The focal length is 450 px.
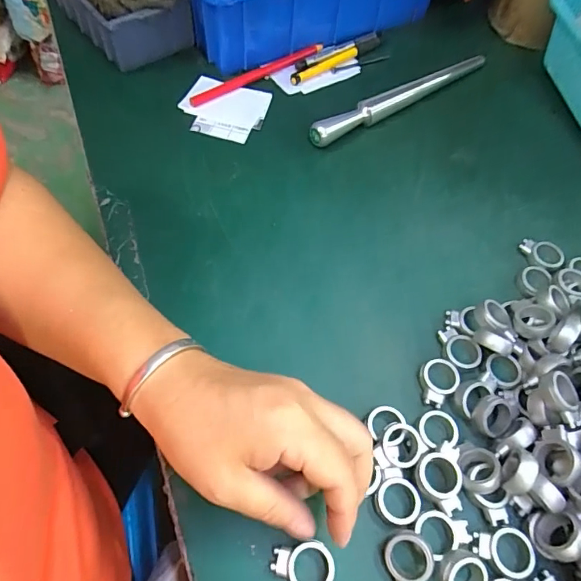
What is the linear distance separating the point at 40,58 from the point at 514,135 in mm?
1802

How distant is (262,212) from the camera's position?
1.253 feet

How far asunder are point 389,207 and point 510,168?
0.444 ft

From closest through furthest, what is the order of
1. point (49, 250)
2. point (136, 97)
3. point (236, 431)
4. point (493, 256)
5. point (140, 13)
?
1. point (236, 431)
2. point (49, 250)
3. point (493, 256)
4. point (140, 13)
5. point (136, 97)

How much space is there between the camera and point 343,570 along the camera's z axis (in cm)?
25.6

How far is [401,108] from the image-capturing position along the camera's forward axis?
1.476ft

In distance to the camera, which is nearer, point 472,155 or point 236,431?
point 236,431

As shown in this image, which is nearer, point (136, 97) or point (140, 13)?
point (140, 13)

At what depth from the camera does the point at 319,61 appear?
1.574 ft

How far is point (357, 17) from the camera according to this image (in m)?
0.498

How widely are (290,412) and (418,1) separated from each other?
1.680ft

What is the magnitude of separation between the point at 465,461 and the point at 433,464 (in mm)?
21

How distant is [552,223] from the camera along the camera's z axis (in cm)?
39.6

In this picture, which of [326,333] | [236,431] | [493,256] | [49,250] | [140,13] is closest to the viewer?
[236,431]

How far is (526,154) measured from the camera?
1.452ft

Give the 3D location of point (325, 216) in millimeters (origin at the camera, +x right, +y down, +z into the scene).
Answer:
(31, -65, 392)

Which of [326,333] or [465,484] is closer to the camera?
[465,484]

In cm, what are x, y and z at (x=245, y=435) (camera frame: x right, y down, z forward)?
(-2.0, 6.6, 20.5)

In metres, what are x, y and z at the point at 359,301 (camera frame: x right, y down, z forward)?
(0.054, 0.009, 0.349)

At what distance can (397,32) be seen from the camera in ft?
1.693

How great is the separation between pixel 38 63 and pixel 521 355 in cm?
196.3

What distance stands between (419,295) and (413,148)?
15.9cm

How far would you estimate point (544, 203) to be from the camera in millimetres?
408
